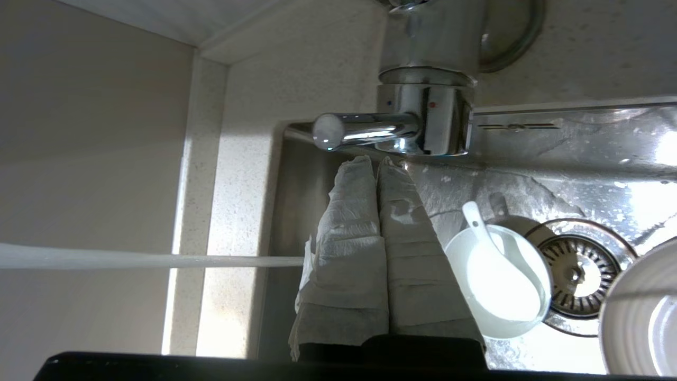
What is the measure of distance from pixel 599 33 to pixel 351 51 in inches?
6.92

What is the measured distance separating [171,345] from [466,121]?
1.746ft

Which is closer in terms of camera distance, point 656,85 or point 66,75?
point 656,85

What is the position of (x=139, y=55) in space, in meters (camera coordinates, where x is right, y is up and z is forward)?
(-0.259, 0.177, 0.439)

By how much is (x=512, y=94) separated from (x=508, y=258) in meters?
0.23

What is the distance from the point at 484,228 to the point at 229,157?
0.33 meters

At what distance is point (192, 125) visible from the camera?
1.559 feet

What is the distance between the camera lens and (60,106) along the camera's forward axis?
0.40 m

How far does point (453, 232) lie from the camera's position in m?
0.41

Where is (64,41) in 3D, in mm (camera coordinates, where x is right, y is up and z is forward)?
(-318, 174, 391)

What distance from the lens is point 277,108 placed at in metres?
0.37

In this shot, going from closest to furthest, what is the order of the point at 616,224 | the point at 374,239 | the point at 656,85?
the point at 374,239
the point at 656,85
the point at 616,224

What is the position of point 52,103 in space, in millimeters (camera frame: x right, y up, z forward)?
(-332, 103, 392)

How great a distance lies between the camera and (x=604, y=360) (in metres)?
0.29

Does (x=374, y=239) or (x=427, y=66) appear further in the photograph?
(x=427, y=66)

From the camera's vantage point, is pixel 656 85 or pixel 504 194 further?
pixel 504 194

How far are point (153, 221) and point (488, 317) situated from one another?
44.8 cm

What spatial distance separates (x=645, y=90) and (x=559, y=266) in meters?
0.26

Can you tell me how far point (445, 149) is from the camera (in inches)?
6.07

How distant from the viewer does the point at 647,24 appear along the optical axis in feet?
0.43

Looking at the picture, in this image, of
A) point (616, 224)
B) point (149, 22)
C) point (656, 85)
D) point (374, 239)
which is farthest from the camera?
point (149, 22)

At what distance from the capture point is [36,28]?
376 millimetres

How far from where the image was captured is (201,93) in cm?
47.5
